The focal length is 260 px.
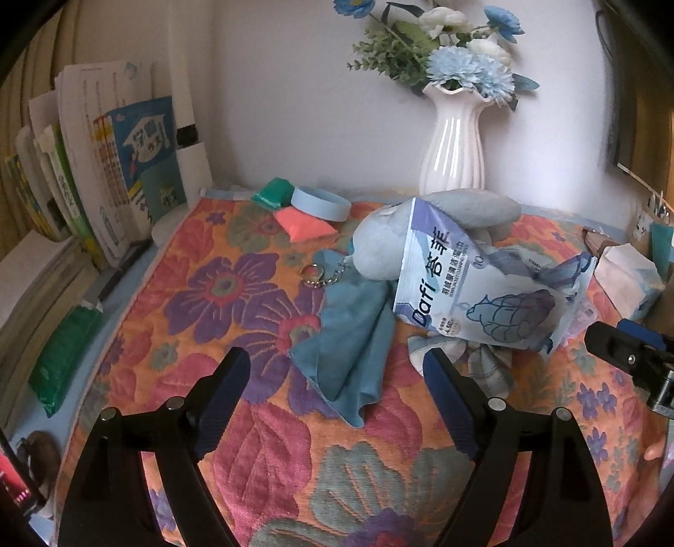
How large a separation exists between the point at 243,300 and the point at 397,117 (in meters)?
0.330

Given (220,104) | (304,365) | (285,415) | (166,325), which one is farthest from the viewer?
(220,104)

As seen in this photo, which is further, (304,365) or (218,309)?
(218,309)

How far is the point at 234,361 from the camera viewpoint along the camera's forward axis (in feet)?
0.308

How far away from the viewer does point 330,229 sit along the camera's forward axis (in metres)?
0.266

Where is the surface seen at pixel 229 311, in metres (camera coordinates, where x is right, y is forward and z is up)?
(-0.085, 0.196, -0.024)

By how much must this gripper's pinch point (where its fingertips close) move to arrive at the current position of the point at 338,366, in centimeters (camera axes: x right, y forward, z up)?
(0.3, 1.9, -1.6)

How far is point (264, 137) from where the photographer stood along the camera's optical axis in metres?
0.350

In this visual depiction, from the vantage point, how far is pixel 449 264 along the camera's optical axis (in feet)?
0.429

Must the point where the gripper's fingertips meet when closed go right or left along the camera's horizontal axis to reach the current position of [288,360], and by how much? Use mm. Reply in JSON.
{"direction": "left", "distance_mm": 29}

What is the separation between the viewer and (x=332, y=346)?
0.519ft

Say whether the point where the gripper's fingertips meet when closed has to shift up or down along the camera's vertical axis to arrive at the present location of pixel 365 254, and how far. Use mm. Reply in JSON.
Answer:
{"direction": "up", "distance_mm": 53}

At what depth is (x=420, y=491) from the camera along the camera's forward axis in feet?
0.310

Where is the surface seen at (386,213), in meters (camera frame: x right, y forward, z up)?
(0.035, 0.168, 0.046)

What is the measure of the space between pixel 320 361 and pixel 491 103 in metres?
0.307

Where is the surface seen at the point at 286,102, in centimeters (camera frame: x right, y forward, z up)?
(-7.1, 31.4, 26.7)

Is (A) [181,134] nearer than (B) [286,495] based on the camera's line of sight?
No

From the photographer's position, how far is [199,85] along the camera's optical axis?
28.4 centimetres

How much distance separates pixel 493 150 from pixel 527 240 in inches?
6.84

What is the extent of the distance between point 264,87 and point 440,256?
1.181ft

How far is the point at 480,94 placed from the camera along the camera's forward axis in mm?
185

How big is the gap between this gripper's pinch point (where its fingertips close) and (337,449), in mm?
56

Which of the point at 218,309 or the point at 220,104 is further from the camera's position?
the point at 220,104

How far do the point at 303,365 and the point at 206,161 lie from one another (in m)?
0.339

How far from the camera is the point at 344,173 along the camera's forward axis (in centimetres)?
38.6

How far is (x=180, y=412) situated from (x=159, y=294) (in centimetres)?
19.0

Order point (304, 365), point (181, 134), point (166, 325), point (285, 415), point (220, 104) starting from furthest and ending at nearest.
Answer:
point (220, 104)
point (181, 134)
point (166, 325)
point (304, 365)
point (285, 415)
